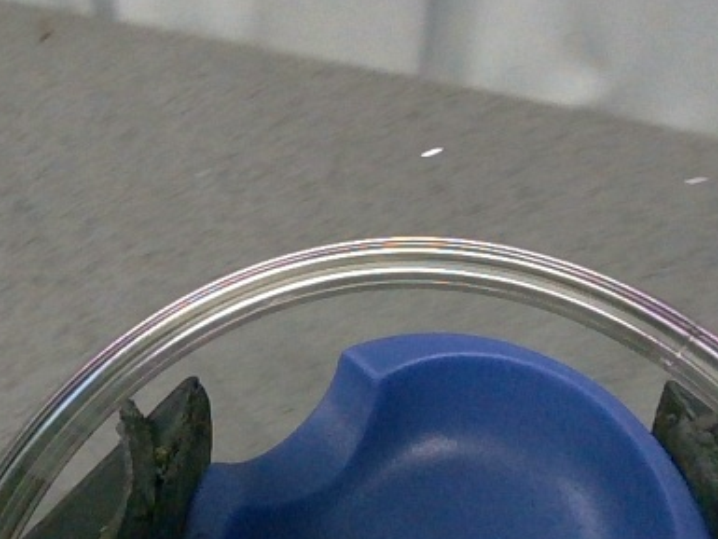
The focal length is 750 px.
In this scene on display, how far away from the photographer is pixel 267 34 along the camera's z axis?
44.6 centimetres

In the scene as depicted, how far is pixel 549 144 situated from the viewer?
39.7 cm

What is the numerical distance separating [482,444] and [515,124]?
0.341 meters

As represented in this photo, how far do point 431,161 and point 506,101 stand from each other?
7.0cm

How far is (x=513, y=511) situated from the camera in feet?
0.287

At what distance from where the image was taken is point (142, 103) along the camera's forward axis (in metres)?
0.413

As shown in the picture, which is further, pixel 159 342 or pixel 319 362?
pixel 319 362

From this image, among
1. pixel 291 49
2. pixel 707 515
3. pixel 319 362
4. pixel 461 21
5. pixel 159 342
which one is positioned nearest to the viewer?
pixel 707 515

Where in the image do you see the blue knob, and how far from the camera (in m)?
[450,532], 0.088 m

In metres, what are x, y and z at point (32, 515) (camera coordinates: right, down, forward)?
(-0.059, 0.045, 0.134)

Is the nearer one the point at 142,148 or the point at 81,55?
the point at 142,148

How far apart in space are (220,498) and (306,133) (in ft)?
1.079

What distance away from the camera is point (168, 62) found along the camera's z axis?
1.442 feet

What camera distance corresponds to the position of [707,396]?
0.476 feet

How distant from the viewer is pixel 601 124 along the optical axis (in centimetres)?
41.1

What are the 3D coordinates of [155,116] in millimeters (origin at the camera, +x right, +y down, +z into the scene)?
(-111, -83, 405)

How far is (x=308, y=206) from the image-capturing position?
36.1 centimetres

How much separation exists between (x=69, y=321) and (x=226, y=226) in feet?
0.271
